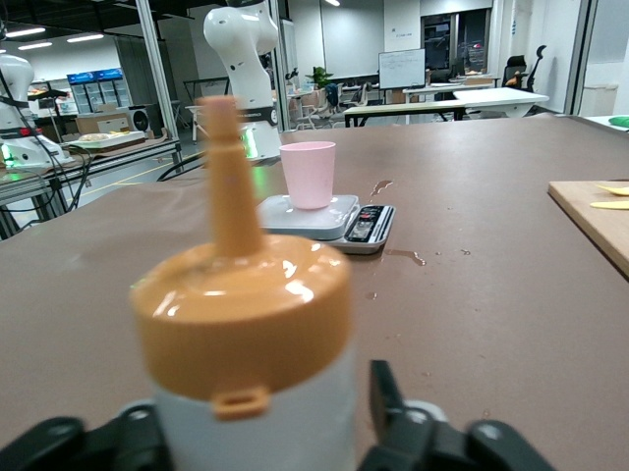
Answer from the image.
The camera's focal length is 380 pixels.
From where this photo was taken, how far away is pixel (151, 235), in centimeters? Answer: Maybe 58.7 cm.
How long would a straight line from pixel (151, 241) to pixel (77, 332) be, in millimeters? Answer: About 223 mm, straight-line.
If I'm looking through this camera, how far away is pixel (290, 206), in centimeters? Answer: Approximately 54.3 cm.
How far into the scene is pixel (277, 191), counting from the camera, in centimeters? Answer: Estimated at 77.1 cm.
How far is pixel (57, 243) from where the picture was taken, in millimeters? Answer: Close to 592 mm.
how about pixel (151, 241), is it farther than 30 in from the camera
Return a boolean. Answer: false
